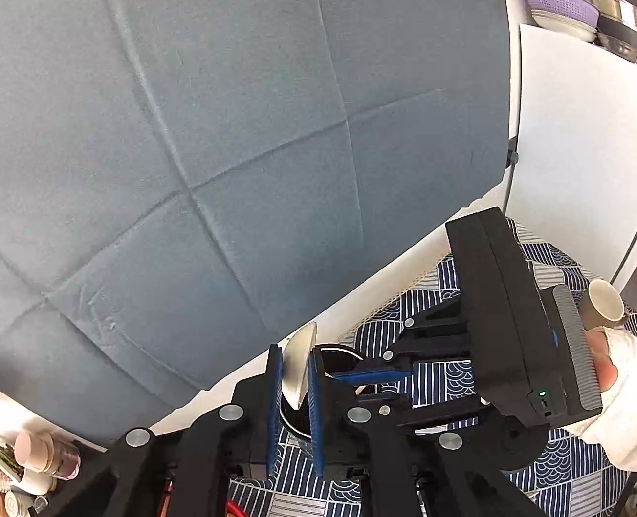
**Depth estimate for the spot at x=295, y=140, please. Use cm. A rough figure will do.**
31 centimeters

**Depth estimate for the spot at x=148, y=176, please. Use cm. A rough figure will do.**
24 centimeters

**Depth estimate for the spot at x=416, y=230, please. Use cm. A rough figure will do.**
57 centimeters

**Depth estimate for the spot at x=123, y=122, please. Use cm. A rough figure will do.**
20 centimeters

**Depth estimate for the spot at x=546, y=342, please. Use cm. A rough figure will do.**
7 centimeters

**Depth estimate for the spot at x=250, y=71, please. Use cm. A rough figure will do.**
25 centimeters

